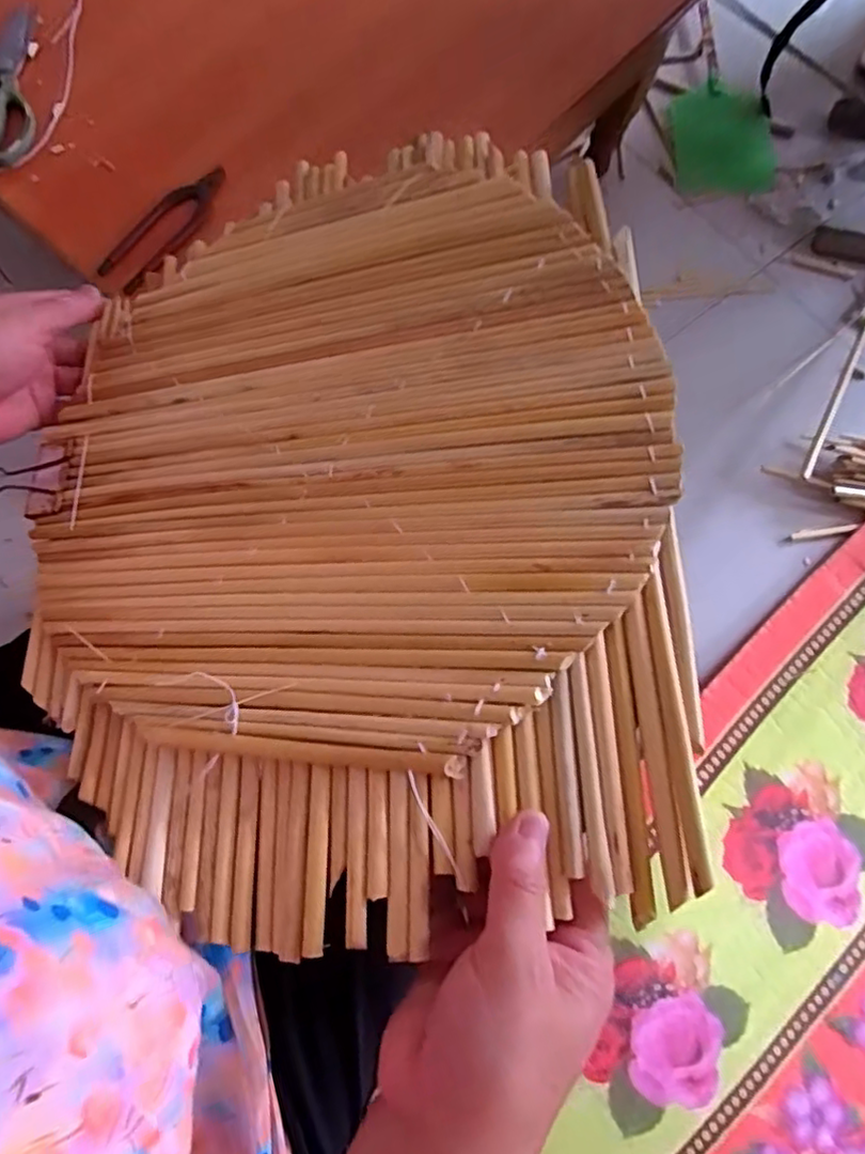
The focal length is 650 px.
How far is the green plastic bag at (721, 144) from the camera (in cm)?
90.5
